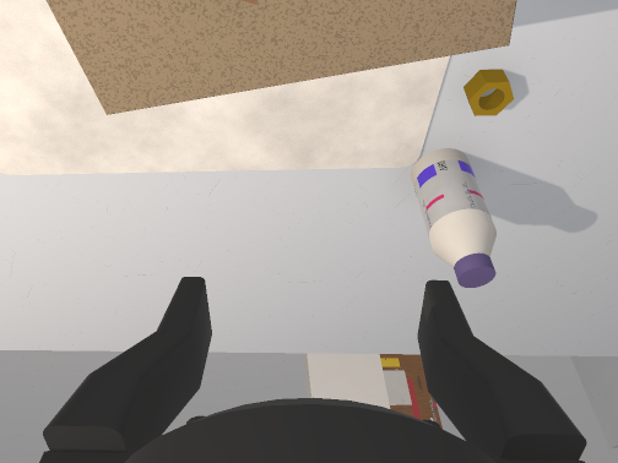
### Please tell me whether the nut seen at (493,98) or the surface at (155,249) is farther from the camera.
the surface at (155,249)

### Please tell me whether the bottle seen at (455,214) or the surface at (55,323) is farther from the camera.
the surface at (55,323)

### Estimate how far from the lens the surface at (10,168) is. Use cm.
46.7 centimetres

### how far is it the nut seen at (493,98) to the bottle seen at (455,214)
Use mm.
99 millimetres

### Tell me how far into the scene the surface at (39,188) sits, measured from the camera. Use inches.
19.3 inches

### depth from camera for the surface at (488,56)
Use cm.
43.3 centimetres

